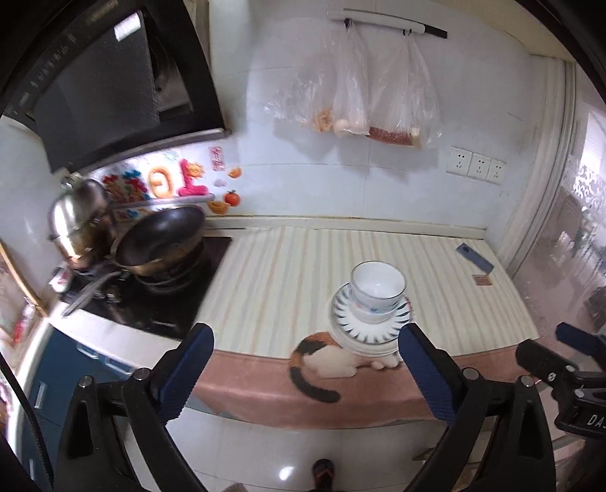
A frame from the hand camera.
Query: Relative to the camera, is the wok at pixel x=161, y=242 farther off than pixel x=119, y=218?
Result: no
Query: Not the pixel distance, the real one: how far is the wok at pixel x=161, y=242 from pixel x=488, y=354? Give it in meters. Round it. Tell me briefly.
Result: The segment joining the wok at pixel x=161, y=242 and pixel x=488, y=354 has a length of 1.00 m.
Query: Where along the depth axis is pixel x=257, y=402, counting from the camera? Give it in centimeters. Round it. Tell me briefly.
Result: The z-distance from the camera to pixel x=257, y=402 is 40 cm.
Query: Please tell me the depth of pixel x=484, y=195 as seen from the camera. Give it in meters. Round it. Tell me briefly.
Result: From the viewpoint of this photo, pixel x=484, y=195 is 0.65 m away.
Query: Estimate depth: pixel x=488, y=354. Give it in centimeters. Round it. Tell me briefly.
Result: The camera is separated from pixel x=488, y=354 by 41 cm.
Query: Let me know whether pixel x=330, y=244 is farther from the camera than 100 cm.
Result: no
